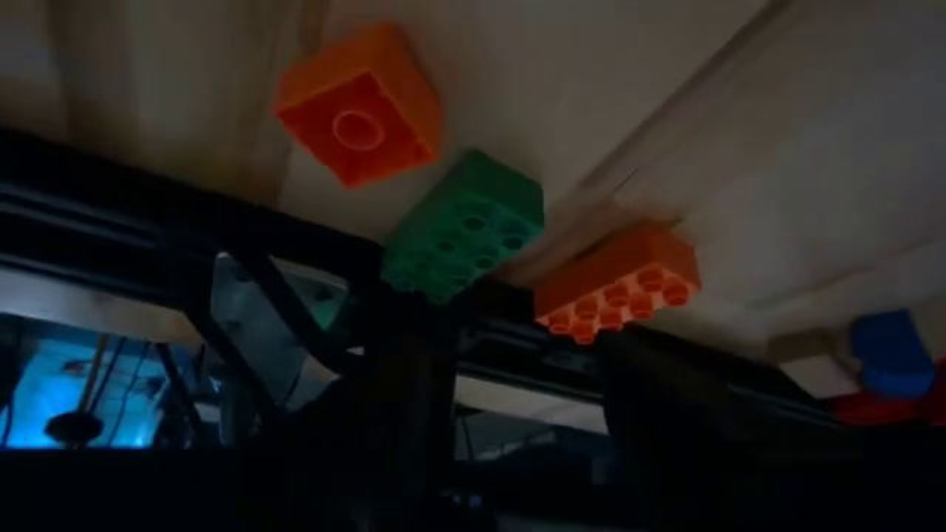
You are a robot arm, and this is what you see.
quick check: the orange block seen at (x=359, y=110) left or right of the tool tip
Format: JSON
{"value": "left"}
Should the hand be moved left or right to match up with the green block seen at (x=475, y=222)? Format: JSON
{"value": "left"}
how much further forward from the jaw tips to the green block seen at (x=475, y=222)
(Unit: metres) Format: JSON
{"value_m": 0.055}
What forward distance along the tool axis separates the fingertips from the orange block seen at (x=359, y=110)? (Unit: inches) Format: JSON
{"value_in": 1.1}
